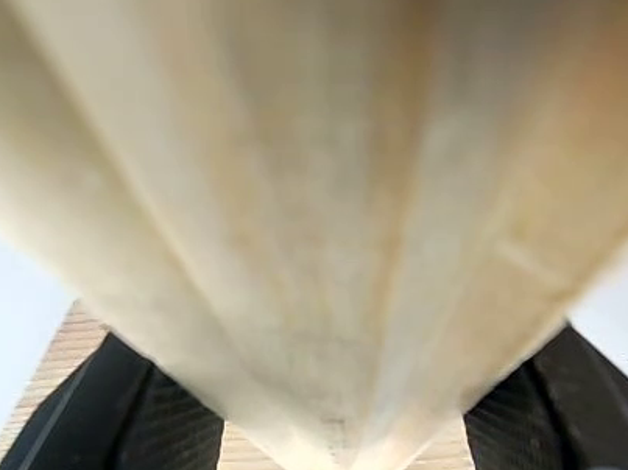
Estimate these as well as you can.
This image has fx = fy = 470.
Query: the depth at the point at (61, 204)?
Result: 67 mm
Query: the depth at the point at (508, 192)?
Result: 57 mm
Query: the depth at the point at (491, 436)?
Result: 71 mm
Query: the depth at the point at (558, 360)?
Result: 62 mm
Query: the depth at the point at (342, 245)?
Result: 60 mm
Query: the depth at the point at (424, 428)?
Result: 76 mm
